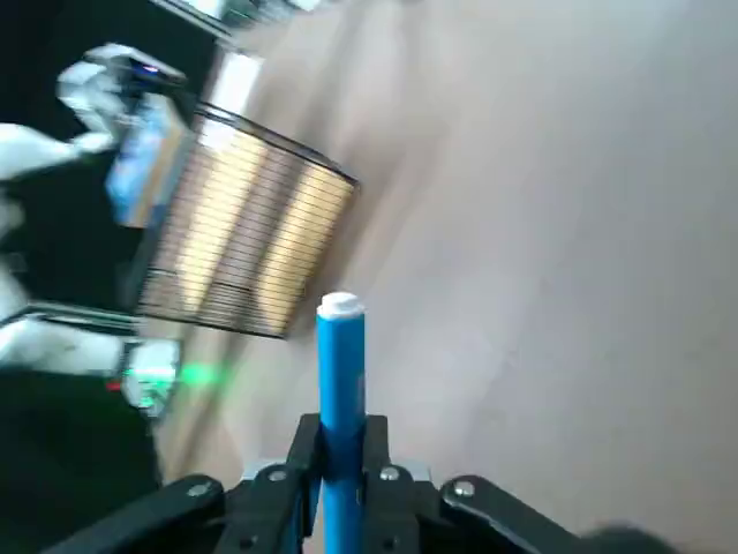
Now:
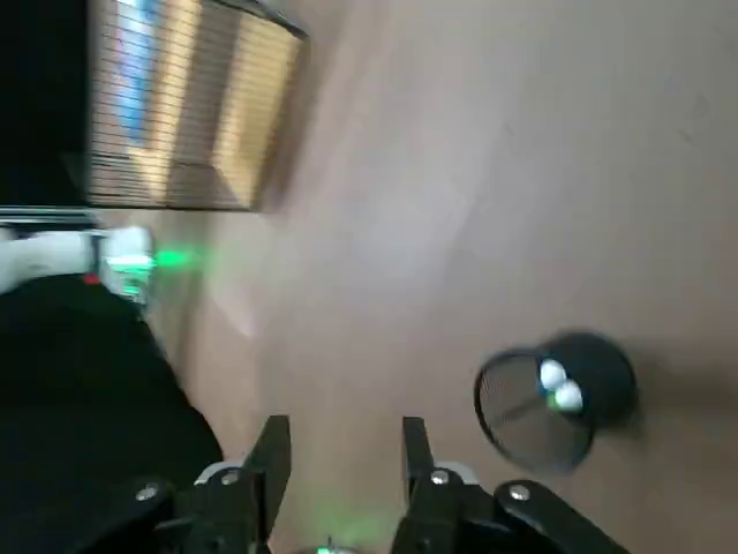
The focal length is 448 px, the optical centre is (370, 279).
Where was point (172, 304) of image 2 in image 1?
[183, 423]
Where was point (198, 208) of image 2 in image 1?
[231, 328]
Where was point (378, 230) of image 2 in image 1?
[402, 373]
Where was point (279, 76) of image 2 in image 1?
[328, 216]
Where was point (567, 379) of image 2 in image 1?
out of view
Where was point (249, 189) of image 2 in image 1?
[282, 317]
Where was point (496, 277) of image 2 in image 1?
[526, 443]
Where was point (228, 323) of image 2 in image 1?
[234, 453]
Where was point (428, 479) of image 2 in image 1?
on the gripper
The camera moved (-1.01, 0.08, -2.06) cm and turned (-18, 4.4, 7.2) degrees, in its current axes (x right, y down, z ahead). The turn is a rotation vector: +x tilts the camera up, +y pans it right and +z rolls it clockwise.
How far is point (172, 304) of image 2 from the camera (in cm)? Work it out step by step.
In image 1: (183, 423)
Lens distortion: small
With the camera's turn undone = (183, 423) rotated by (18, -4.4, -7.2) degrees = (164, 304)
Disparity in x = 164 - 172 = -8 px, too small to triangulate
Depth ~ 112.4 cm
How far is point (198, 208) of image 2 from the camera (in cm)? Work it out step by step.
In image 1: (231, 328)
Lens distortion: small
With the camera's turn undone = (231, 328) rotated by (18, -4.4, -7.2) degrees = (189, 206)
Disparity in x = 189 - 198 = -9 px, too small to triangulate
Depth ~ 73.0 cm
